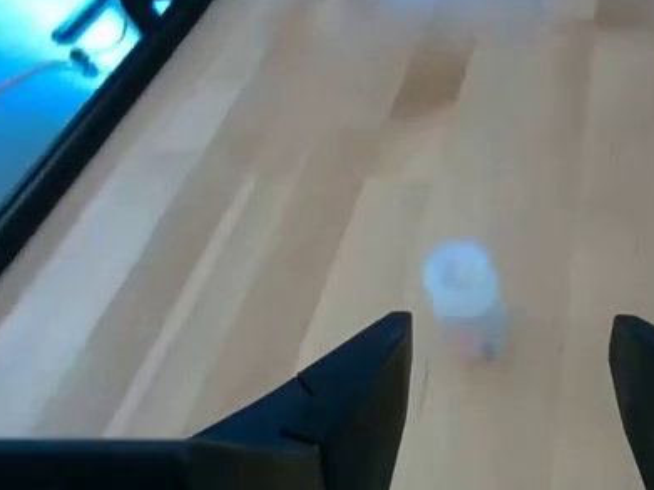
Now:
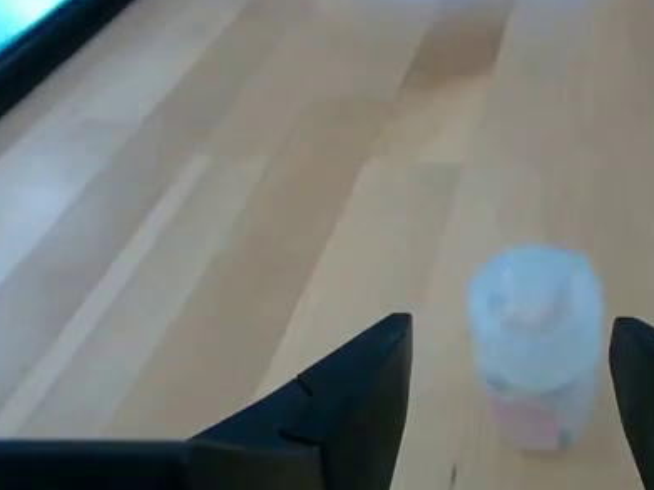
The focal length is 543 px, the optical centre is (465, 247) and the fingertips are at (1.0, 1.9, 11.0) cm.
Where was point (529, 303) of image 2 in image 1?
[461, 268]
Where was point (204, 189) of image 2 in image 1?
[254, 205]
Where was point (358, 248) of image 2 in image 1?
[362, 249]
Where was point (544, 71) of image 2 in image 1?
[494, 101]
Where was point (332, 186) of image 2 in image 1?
[341, 201]
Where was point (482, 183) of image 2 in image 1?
[447, 193]
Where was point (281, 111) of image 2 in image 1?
[302, 140]
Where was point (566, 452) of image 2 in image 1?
[494, 364]
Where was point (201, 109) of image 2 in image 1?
[244, 140]
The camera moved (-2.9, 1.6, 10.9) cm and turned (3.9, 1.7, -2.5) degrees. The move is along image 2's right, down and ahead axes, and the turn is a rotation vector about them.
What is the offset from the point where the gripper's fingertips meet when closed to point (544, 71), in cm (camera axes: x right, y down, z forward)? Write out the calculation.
In image 1: (494, 101)
Lens distortion: small
Without the rotation = (494, 101) rotated by (-3.9, -1.7, 2.5) degrees = (483, 141)
Parallax in y = 141 - 71 = 70 px
Pixels from centre = 141 - 247 = -106 px
Depth = (focal length · move down - pixels from centre · move ahead) / parallax = (543 · 1.6 - (-106) · 10.9) / 70 = (868.8 - (-1155.4)) / 70 = 2024.2 / 70 = 28.9 cm
Right of the camera = (x - centre x) · depth / focal length = (544 - 465) · 28.9 / 543 = 4.2 cm
Down from the camera = (y - centre y) · depth / focal length = (71 - 247) · 28.9 / 543 = -9.4 cm
Offset = (right, down, depth) - fingertips = (4.2, -9.4, 28.9) - (1.0, 1.9, 11.0) = (3.2, -11.3, 17.9) cm
Between the fingers? no
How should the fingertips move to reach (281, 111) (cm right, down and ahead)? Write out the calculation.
In image 1: (302, 140)
Lens distortion: small
Without the rotation = (302, 140) rotated by (-3.9, -1.7, 2.5) degrees = (290, 170)
Parallax in y = 170 - 111 = 59 px
Pixels from centre = 170 - 247 = -77 px
Depth = (focal length · move down - pixels from centre · move ahead) / parallax = (543 · 1.6 - (-77) · 10.9) / 59 = (868.8 - (-839.3)) / 59 = 1708.1 / 59 = 29.0 cm
Right of the camera = (x - centre x) · depth / focal length = (281 - 465) · 29.0 / 543 = -9.8 cm
Down from the camera = (y - centre y) · depth / focal length = (111 - 247) · 29.0 / 543 = -7.3 cm
Offset = (right, down, depth) - fingertips = (-9.8, -7.3, 29.0) - (1.0, 1.9, 11.0) = (-10.8, -9.2, 18.0) cm
Between the fingers? no
